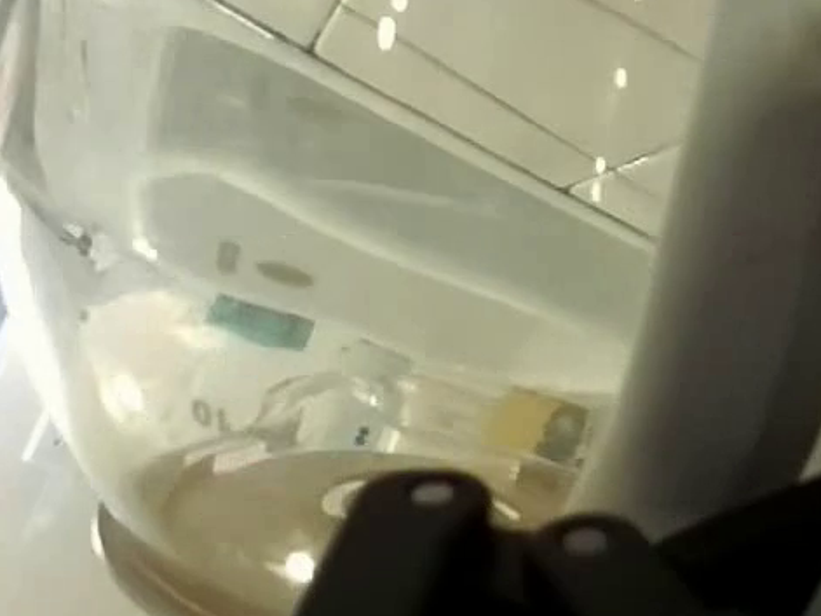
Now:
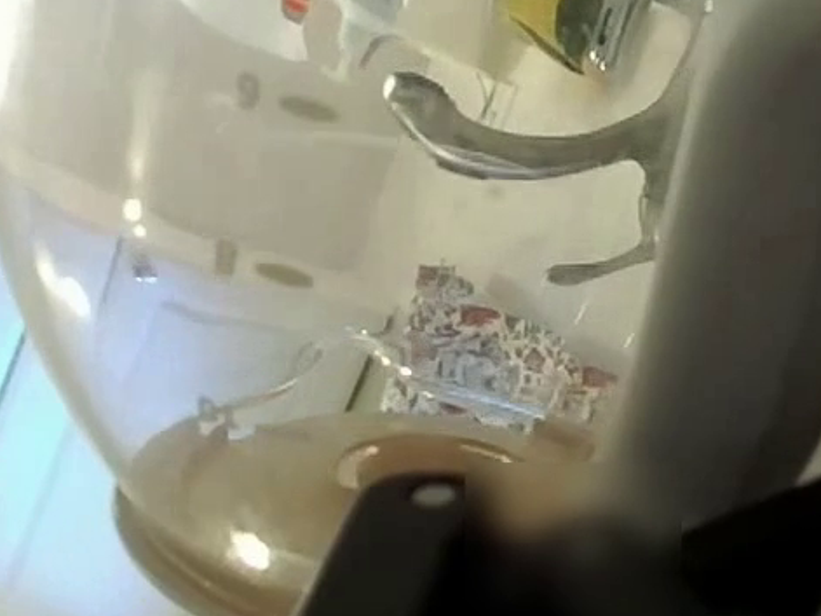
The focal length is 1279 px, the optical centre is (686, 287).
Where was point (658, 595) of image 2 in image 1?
on the gripper
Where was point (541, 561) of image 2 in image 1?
on the gripper
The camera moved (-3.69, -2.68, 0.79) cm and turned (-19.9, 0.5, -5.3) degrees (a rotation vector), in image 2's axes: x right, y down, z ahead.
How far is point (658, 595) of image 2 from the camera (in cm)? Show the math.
Match in image 1: it moves with the camera, so can't triangulate
Depth by eye ≈ 11.2 cm
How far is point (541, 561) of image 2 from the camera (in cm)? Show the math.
Match in image 1: it moves with the camera, so can't triangulate
Depth by eye ≈ 12.0 cm
